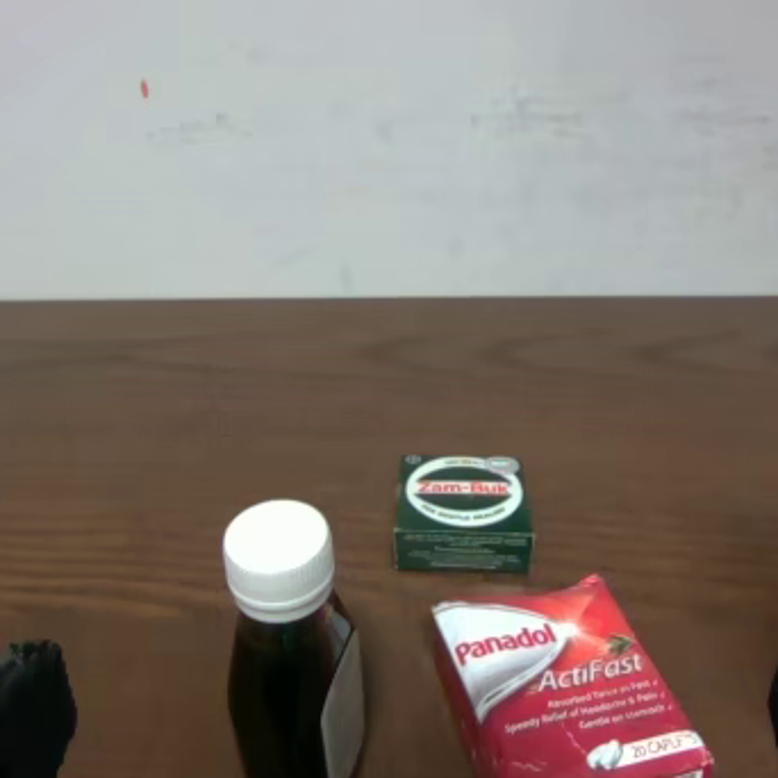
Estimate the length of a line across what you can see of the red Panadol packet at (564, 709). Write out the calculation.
Real size ≈ 7.0 cm
Edge pixels: (463, 728), (669, 691)
Size in the image = √((669 - 463)² + (728 - 691)²) = 209 px
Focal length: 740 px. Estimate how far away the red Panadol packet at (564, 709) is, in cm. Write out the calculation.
Depth = focal length · real size / size in the image = 740 · 7.0 / 209 = 24.8 cm
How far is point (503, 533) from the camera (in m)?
0.34
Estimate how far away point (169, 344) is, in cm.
55.7
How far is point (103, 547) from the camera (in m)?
0.36
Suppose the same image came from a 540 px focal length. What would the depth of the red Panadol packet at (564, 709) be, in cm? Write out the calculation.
Depth = focal length · real size / size in the image = 540 · 7.0 / 209 = 18.1 cm
